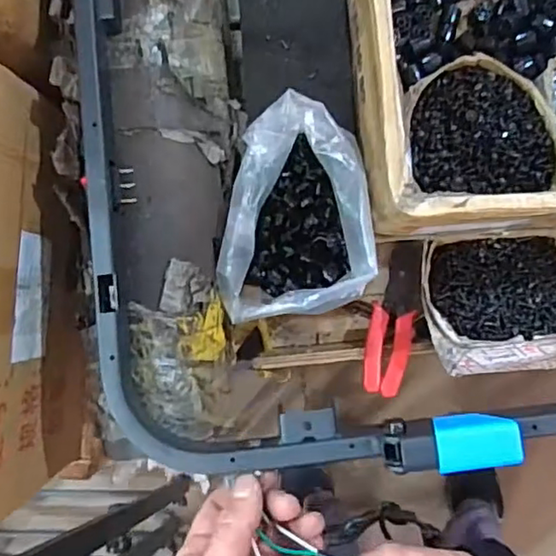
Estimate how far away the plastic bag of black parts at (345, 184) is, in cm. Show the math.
Edges: (292, 89), (292, 315)
Actual span ≈ 20.5 cm
Span in pixels = 315 − 89 = 226 px
Focal length ≈ 600 px
Depth = focal length × actual span / span in pixels = 600 × 20.5 / 226 = 54.4 cm
